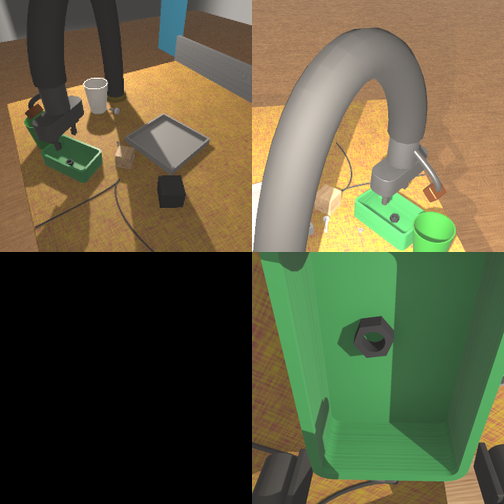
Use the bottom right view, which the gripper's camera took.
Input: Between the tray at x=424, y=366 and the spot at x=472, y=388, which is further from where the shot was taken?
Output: the tray at x=424, y=366
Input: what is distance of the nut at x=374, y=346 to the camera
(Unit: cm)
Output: 16.3 cm
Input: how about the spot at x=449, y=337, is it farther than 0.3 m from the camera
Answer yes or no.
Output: no
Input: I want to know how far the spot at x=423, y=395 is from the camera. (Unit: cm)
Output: 19.2 cm
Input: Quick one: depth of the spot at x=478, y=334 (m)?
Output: 0.142 m
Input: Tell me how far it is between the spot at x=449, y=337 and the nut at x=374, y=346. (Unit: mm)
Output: 43 mm
